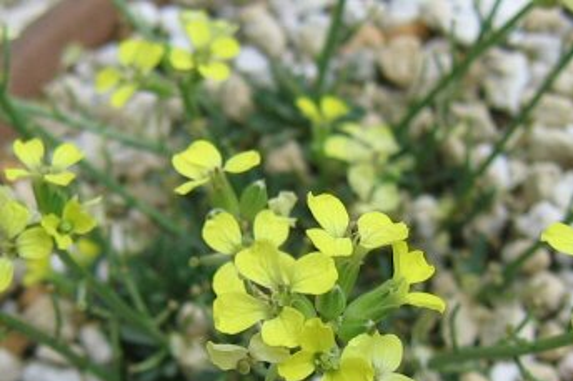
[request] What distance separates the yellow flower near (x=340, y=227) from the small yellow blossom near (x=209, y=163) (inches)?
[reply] About 1.2 inches.
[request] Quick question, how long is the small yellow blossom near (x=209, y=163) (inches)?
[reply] About 0.5 inches.
